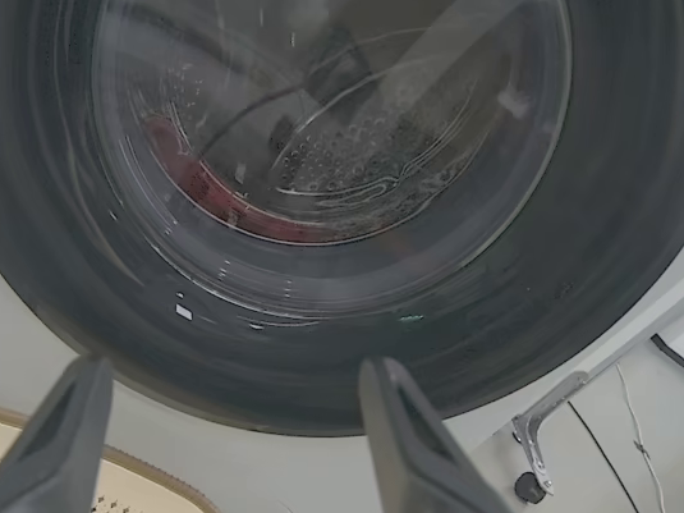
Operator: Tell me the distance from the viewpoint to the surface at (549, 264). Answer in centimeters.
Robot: approx. 41.1cm
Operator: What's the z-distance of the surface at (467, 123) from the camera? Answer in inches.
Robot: approx. 16.7in
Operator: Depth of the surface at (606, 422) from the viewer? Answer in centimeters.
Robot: approx. 183.1cm
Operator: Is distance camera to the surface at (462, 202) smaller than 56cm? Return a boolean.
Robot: true
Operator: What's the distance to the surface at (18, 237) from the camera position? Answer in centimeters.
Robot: approx. 36.1cm
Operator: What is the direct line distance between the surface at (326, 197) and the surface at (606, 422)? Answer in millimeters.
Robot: approx. 1642mm
